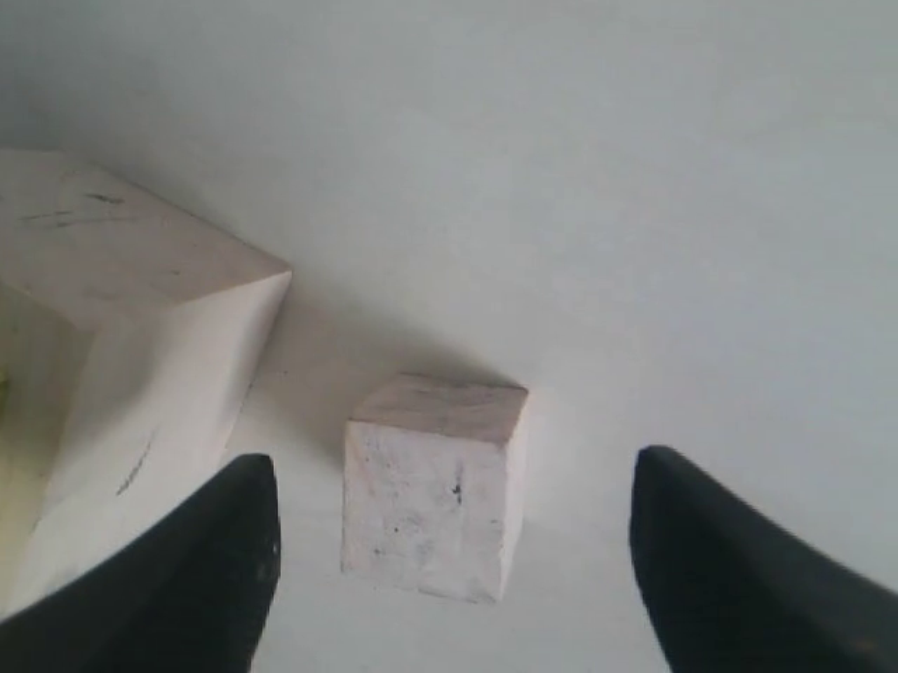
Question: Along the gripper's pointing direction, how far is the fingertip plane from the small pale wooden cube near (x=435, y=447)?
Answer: 3.2 cm

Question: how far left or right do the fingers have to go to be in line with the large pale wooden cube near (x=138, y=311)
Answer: Left by 6.2 cm

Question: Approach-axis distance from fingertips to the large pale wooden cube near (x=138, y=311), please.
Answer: 2.8 cm

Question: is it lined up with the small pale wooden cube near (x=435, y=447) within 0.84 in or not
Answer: Yes

